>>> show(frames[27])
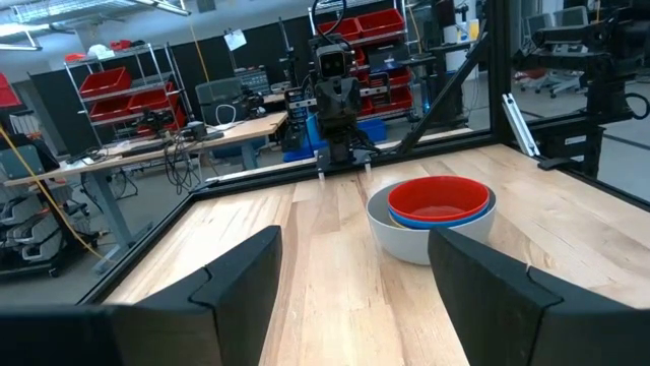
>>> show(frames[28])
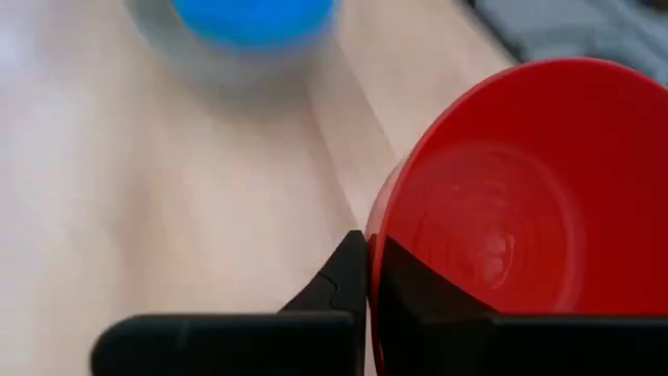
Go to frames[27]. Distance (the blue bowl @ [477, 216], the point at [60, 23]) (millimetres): 5153
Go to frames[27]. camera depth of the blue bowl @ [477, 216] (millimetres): 357
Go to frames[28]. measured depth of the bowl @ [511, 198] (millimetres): 140
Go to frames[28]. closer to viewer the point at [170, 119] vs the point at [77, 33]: point at [170, 119]
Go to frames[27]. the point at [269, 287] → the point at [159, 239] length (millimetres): 609
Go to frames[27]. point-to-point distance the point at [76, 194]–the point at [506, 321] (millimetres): 4034
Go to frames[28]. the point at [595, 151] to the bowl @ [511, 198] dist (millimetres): 35
